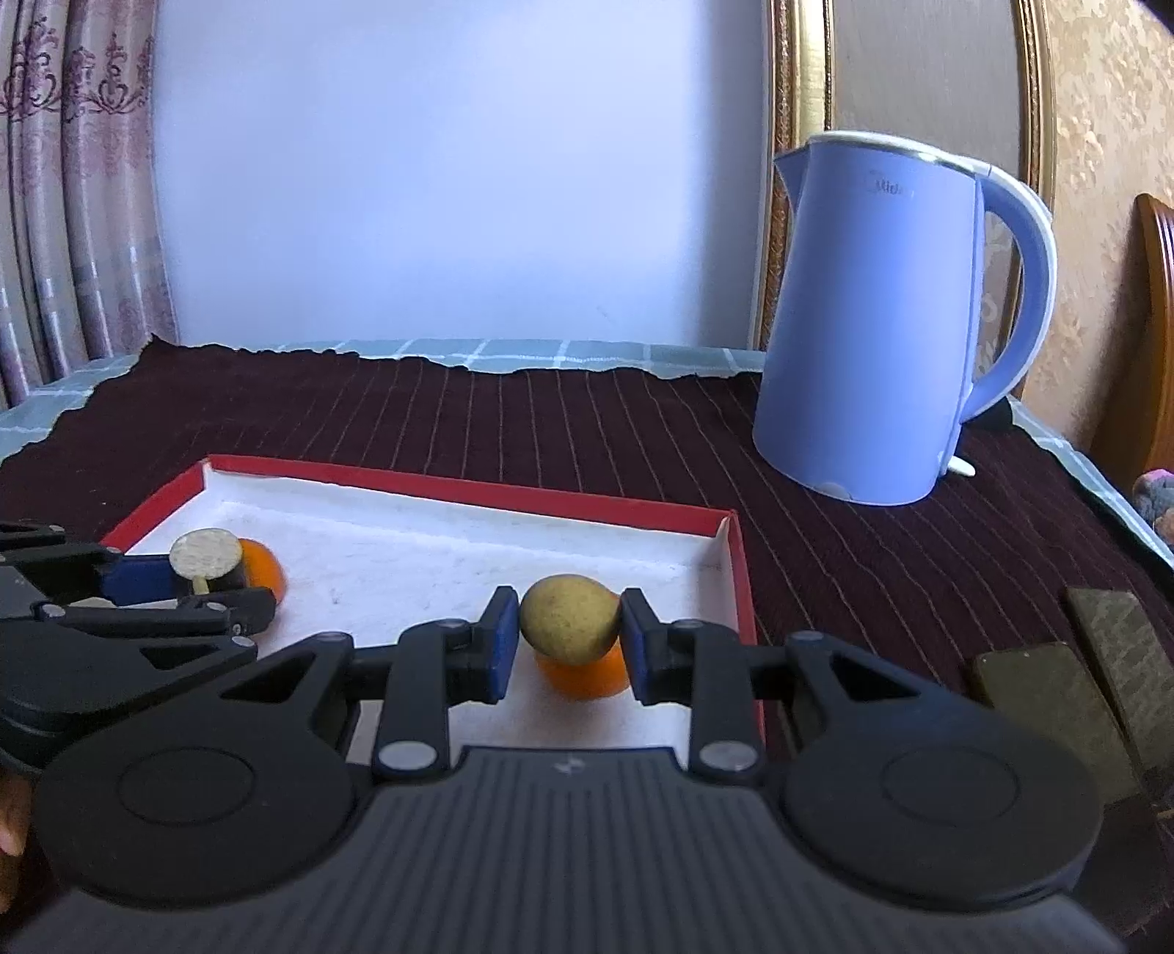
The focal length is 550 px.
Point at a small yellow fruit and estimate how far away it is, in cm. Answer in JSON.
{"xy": [569, 617], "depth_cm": 13.0}
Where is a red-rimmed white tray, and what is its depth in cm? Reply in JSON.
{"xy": [376, 551], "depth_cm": 27.5}
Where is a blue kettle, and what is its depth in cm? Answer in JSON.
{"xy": [866, 395], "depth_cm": 30.1}
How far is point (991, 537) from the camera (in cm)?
27.8
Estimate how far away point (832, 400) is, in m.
0.314
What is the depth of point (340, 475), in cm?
28.6
